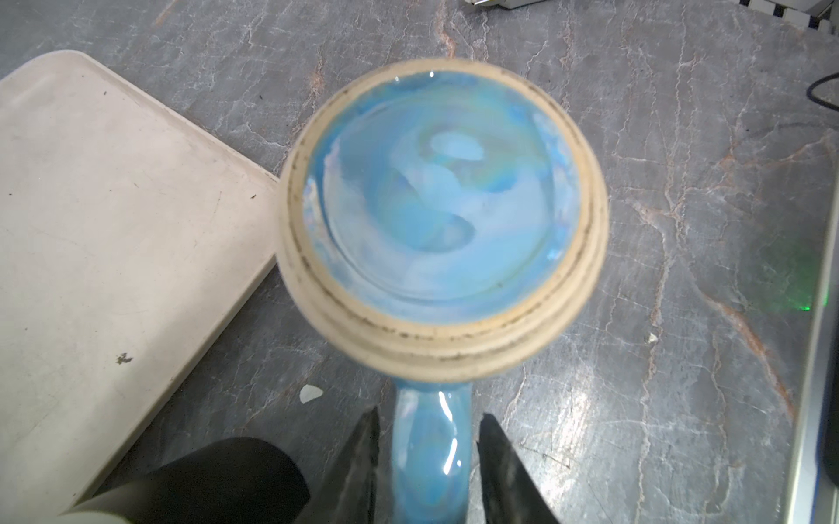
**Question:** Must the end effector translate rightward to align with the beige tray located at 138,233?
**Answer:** no

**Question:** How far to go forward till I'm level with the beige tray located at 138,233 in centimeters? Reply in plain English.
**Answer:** Approx. 11.8 cm.

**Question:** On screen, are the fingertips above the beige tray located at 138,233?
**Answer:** No.

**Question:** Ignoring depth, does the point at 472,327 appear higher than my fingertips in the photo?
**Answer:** Yes.

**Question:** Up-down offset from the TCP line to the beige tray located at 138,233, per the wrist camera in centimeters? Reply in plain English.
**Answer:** Should be 1.6 cm up.

